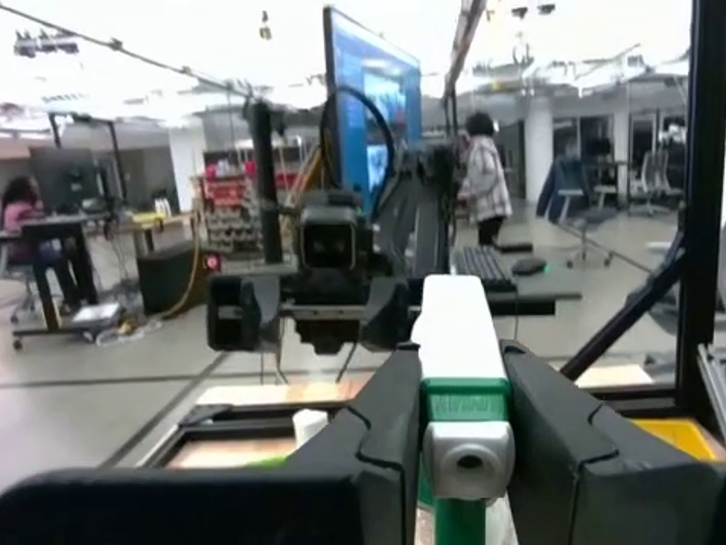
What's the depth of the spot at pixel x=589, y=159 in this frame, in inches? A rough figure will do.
195 inches
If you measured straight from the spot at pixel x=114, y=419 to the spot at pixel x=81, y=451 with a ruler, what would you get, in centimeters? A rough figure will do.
30 centimeters
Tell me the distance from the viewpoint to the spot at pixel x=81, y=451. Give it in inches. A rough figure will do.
96 inches
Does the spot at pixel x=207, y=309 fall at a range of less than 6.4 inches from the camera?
nope
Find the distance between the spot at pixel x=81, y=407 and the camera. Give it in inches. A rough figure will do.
114 inches
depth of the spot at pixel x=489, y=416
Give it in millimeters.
81 millimeters
